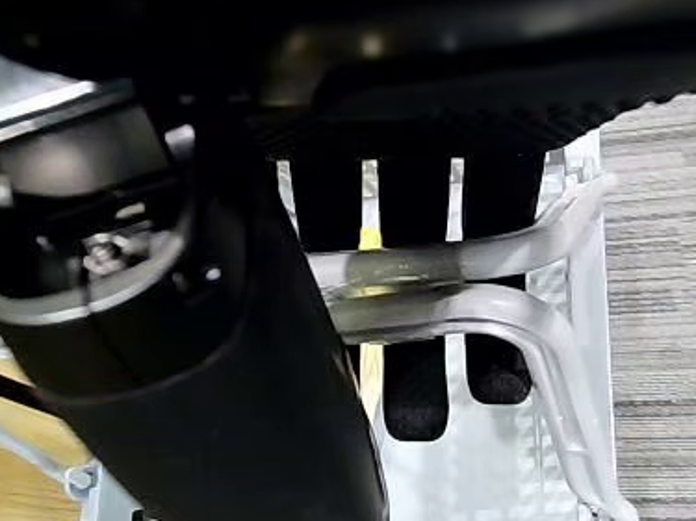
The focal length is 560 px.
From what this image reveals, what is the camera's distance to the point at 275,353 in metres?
0.061

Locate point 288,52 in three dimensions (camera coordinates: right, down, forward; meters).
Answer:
(-0.005, -0.019, 0.054)

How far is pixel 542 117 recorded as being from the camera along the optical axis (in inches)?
2.65

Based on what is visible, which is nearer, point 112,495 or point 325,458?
point 325,458

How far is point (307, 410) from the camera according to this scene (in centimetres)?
6.7

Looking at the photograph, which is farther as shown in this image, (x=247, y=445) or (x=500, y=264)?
(x=500, y=264)

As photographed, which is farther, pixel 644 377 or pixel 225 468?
pixel 644 377

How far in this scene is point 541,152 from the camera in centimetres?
10.4

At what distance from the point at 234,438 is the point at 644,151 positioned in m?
0.767

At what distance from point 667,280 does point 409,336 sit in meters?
0.636

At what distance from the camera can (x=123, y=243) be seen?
5.7cm

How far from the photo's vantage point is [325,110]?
6.0 cm

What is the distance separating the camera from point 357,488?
79 millimetres

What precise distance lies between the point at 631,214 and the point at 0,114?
71.9 centimetres

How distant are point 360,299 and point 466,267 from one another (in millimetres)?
17

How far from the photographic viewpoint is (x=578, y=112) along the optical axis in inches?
2.58

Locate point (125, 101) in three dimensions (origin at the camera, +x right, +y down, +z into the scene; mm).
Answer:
(-21, -15, 56)

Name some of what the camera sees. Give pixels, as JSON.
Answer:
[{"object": "clear handle", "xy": [518, 304]}]
